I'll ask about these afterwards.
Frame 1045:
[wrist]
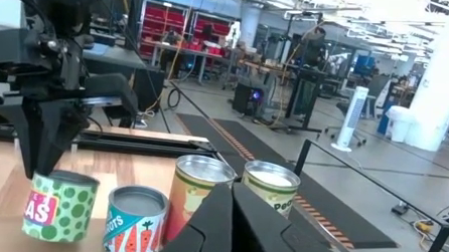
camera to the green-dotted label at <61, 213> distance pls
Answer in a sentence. I'd say 1.0 ft.
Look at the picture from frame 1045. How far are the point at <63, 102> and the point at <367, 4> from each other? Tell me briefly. Roughly 18.7 ft in a straight line.
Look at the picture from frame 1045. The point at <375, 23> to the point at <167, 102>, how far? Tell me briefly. Somewhere around 11.2 ft.
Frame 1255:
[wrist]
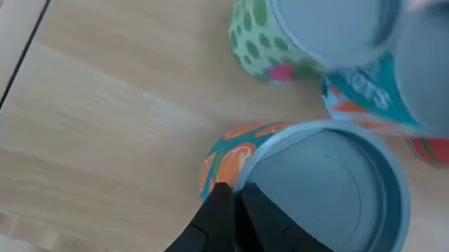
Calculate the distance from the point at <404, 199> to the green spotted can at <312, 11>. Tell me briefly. Looks like 0.3 ft.
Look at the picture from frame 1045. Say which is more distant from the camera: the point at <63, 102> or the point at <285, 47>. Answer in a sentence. The point at <285, 47> is deeper.
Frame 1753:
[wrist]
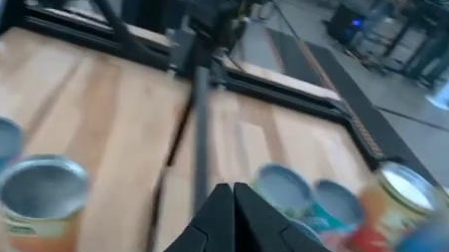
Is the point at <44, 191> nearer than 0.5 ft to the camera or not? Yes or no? no
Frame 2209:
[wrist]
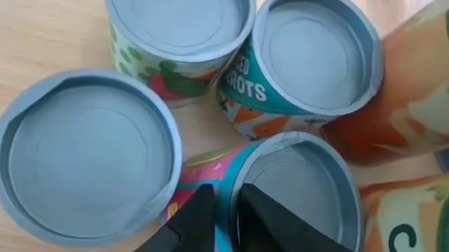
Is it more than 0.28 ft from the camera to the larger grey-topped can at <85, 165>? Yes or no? yes
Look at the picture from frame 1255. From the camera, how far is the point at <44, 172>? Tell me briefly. About 0.5 ft from the camera.
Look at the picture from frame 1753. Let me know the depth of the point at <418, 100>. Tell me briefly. Maybe 14.2 ft.
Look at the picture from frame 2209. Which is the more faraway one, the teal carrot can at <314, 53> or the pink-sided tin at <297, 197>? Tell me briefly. Probably the teal carrot can.
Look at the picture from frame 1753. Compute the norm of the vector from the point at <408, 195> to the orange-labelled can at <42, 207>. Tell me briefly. Just about 1.2 ft.
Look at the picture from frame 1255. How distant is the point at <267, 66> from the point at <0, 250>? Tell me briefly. 0.6 ft
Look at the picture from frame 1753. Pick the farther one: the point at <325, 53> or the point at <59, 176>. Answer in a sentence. It's the point at <325, 53>.
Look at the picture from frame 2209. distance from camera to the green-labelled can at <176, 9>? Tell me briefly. Estimated at 0.5 ft.
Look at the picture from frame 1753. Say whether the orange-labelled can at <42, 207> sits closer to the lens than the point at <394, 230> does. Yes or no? yes
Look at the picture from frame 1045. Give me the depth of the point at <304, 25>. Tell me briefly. Depth: 17.7 ft.
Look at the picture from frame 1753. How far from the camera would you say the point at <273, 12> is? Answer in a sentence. The point at <273, 12> sits about 16.3 ft away.
